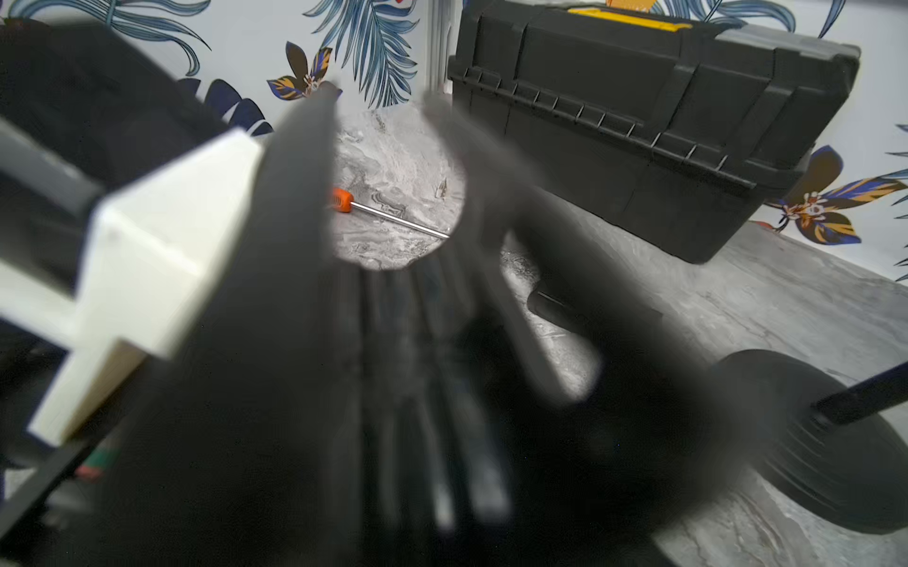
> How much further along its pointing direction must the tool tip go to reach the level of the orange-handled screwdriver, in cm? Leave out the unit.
31.5
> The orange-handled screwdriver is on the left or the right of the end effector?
left
